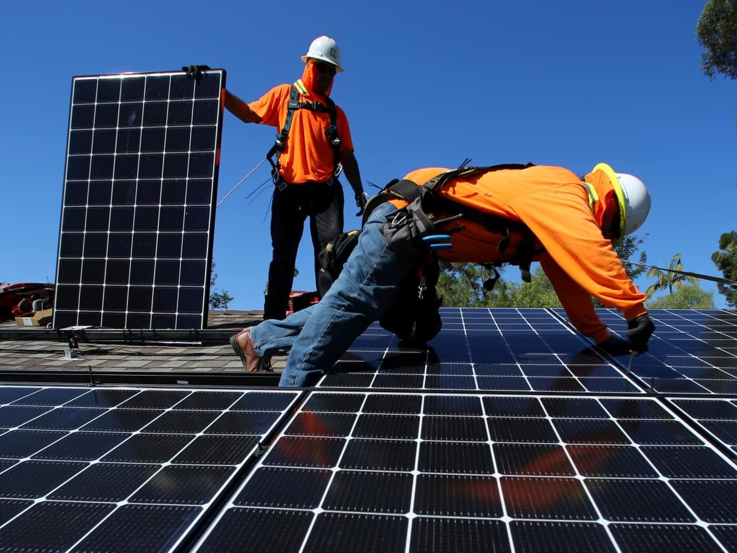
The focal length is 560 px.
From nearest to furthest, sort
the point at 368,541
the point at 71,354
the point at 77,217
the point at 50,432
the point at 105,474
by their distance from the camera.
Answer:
the point at 368,541 < the point at 105,474 < the point at 50,432 < the point at 71,354 < the point at 77,217

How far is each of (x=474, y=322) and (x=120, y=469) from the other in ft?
11.8

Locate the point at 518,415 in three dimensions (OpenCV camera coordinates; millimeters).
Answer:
(601, 559, 2250)

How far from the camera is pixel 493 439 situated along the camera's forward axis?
200 centimetres

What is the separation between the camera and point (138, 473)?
1764 mm

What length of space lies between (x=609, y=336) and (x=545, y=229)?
1.19 metres

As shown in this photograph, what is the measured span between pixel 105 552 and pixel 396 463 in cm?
86

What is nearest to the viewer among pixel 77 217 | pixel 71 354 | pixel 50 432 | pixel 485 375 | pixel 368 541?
pixel 368 541

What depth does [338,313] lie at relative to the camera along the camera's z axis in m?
3.07

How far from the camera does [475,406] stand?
7.78 feet

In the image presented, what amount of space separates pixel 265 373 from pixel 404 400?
0.98 meters

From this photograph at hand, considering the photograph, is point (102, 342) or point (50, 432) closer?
point (50, 432)

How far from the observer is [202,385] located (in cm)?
269

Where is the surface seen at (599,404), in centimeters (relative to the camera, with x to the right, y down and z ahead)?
(99, 55, 239)

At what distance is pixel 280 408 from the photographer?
2.34 metres

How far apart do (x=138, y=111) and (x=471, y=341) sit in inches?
191

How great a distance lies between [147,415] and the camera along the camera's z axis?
90.9 inches

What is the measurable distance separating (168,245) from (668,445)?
5.21 meters

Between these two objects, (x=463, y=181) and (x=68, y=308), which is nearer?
(x=463, y=181)

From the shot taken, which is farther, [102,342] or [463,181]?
[102,342]

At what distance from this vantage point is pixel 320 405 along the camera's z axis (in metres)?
2.40

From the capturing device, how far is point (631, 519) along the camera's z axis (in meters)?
1.45

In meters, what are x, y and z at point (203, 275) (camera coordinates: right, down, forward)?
(-1.71, -0.01, 5.80)
